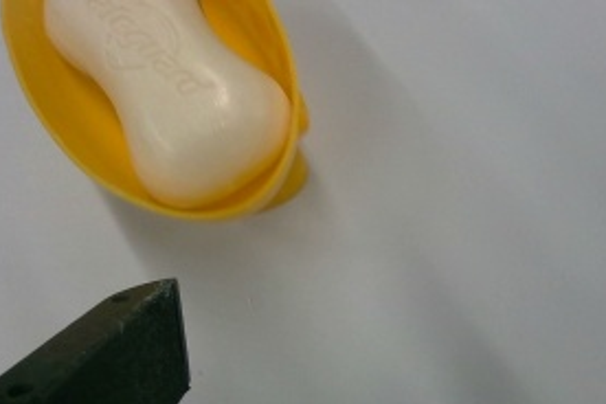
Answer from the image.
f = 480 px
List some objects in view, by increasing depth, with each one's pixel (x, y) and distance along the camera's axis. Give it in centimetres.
- white soap bar: [198, 119], 13.1 cm
- yellow soap dish: [71, 106], 14.2 cm

